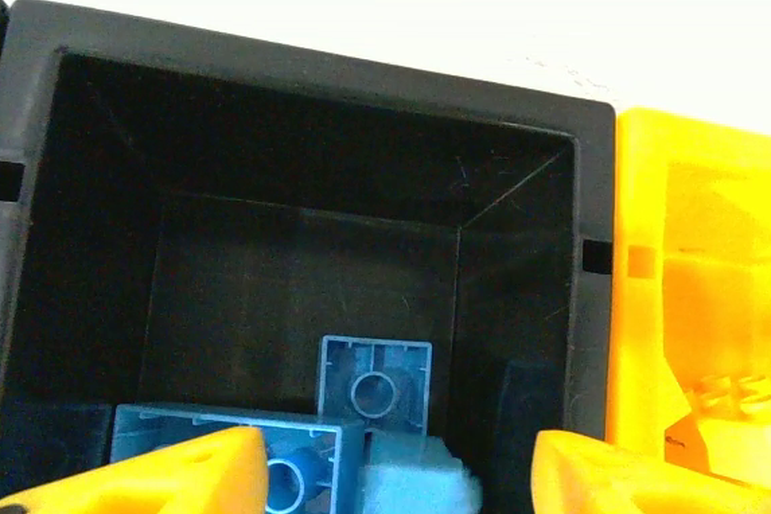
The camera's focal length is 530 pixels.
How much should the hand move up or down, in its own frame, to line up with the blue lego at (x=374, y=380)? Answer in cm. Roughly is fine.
2 cm down

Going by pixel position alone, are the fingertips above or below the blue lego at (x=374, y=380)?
below

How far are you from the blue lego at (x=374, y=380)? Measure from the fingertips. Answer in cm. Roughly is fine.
5 cm

